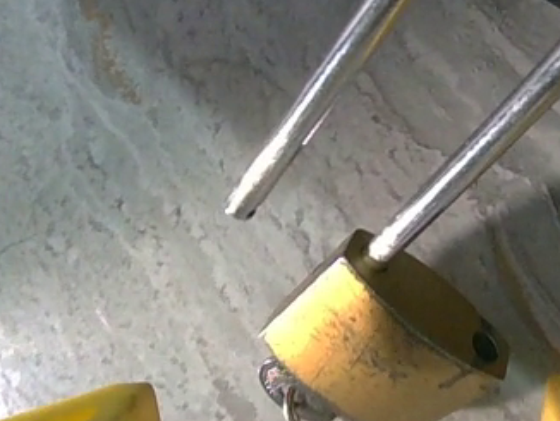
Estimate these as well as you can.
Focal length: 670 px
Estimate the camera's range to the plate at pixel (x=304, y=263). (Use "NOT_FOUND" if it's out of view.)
NOT_FOUND

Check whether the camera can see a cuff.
No

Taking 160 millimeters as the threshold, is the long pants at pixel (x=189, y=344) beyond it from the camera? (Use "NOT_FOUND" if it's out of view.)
NOT_FOUND

Is the shackle at pixel (x=514, y=117) nearer than 110 millimeters to the camera or not? (Use "NOT_FOUND" if it's out of view.)
Yes

How far from the camera would you say the surface at (x=229, y=129) is?
That's 131 millimeters.

Give a pixel on the padlock, and its distance along the optical axis in mm. (Use "NOT_FOUND" if it's out of view.)
(x=383, y=339), 95 millimeters

